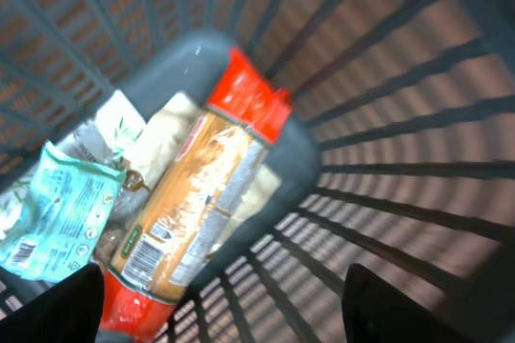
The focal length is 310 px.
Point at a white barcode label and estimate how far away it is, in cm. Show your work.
Location: (144, 260)
Endpoints: (133, 282), (154, 239)
Span in pixels = sqrt((154 - 133)**2 + (282 - 239)**2) = 48 px
Physical span ~ 4.4 cm
Distance from the camera = focal length * physical span / span in pixels = 310 * 4.4 / 48 = 28.4 cm
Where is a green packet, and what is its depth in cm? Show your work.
Location: (44, 251)
Endpoints: (27, 278), (86, 161)
Span in pixels = sqrt((86 - 27)**2 + (278 - 161)**2) = 131 px
Physical span ~ 12.3 cm
Distance from the camera = focal length * physical span / span in pixels = 310 * 12.3 / 131 = 29.1 cm
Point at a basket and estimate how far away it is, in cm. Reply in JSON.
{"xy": [394, 160], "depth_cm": 24.1}
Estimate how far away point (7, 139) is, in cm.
26.8
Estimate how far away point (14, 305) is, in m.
0.314
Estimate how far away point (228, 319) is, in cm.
26.9
